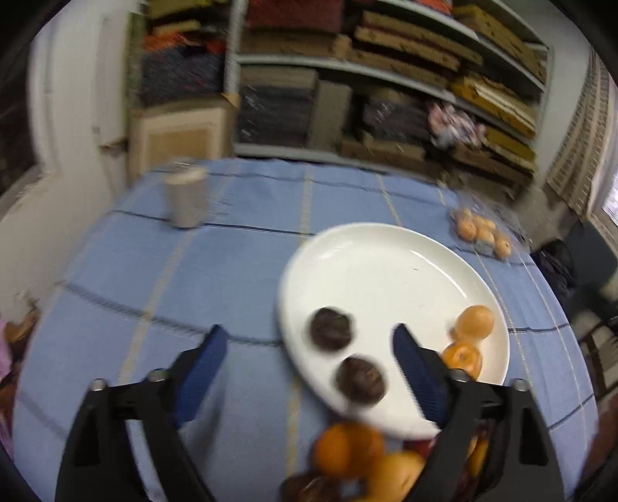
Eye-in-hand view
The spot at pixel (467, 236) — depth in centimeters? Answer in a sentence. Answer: The spot at pixel (467, 236) is at a depth of 37.1 cm.
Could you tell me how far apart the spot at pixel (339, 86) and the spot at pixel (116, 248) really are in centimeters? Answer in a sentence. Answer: The direct distance between the spot at pixel (339, 86) and the spot at pixel (116, 248) works out to 118.4 cm.
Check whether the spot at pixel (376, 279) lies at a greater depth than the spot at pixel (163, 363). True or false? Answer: true
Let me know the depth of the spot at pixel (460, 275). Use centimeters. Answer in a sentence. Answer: From where the picture was taken, the spot at pixel (460, 275) is about 27.3 cm away.
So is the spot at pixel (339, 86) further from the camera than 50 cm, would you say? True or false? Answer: true
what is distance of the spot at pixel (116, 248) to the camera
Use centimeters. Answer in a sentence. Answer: In this image, the depth of the spot at pixel (116, 248) is roughly 24.8 cm.
